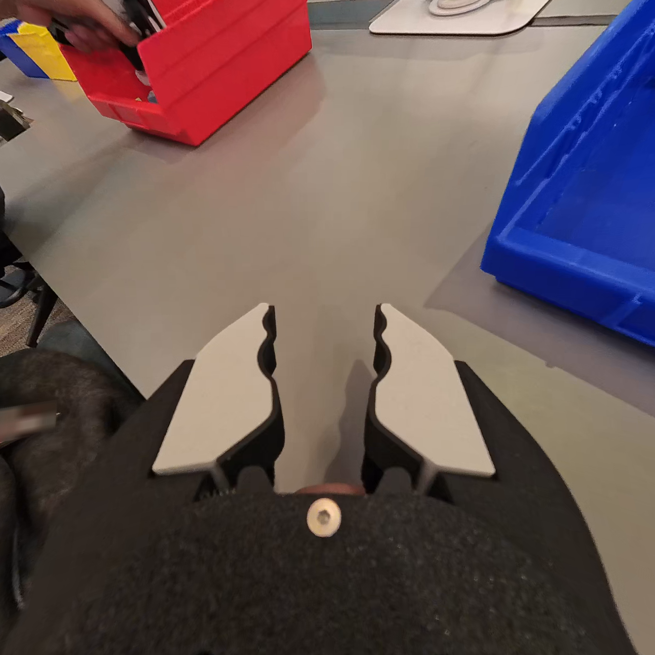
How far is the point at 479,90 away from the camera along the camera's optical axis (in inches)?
11.59

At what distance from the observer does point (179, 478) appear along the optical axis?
0.059 m

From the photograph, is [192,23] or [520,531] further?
[192,23]

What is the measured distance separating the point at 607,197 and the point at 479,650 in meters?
0.276

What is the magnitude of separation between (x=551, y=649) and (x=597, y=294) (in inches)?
5.73

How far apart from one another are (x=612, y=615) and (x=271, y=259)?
24.4 centimetres

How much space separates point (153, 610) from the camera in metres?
0.039

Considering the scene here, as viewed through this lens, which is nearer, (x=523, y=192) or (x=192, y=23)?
(x=523, y=192)

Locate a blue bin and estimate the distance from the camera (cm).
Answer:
(584, 212), 19.4 cm

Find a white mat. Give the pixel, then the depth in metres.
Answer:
[456,20], 0.374 metres

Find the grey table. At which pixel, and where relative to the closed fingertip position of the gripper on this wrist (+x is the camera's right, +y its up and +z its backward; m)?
(318,212), offset (-0.008, 0.098, -0.114)

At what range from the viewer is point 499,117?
26.6 cm

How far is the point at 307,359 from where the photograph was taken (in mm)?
189

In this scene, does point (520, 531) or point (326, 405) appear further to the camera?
point (326, 405)

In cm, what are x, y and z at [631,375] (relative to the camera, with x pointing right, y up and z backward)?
(16.0, -2.5, -14.5)

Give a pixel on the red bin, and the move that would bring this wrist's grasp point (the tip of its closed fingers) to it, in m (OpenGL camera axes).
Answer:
(227, 70), offset (-0.127, 0.316, -0.206)

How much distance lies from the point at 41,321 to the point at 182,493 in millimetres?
1614

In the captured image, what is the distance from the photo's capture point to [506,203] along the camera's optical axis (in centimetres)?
13.0

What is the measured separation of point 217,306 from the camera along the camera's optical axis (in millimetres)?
229

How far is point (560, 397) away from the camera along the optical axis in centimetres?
14.7

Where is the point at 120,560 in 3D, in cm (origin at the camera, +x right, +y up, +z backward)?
(-3.3, -3.8, -4.4)
